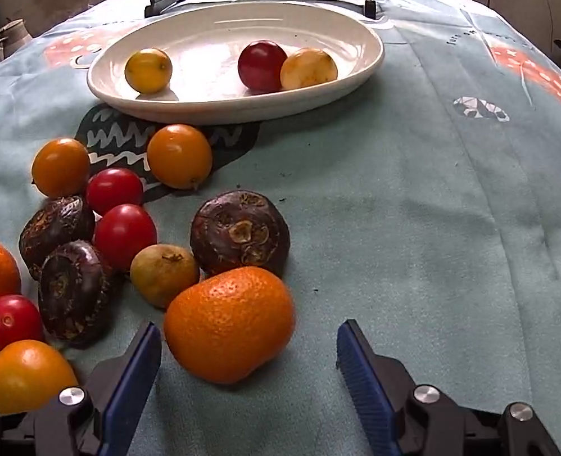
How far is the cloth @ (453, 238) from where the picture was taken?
0.155 m
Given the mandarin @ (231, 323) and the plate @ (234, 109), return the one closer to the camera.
The mandarin
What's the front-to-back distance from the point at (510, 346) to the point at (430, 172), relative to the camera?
0.071 m
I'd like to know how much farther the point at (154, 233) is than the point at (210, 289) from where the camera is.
0.044 m
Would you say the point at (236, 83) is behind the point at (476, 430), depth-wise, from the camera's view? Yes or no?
Yes
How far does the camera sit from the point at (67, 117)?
0.247 m
